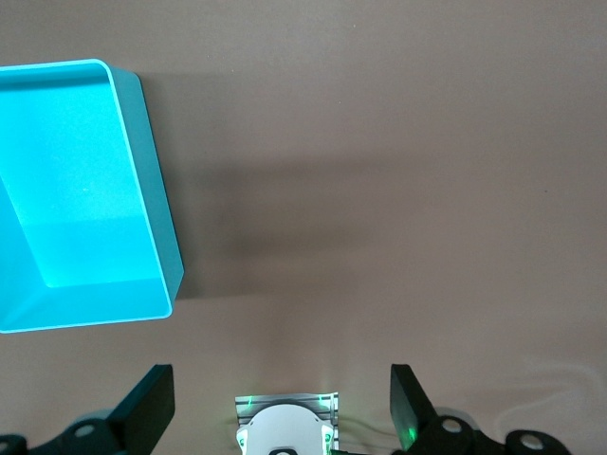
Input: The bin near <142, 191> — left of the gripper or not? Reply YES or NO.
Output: YES
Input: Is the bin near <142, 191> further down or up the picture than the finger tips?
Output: up
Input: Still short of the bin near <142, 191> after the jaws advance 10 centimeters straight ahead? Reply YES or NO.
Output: YES
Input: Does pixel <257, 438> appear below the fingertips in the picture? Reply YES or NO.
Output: YES
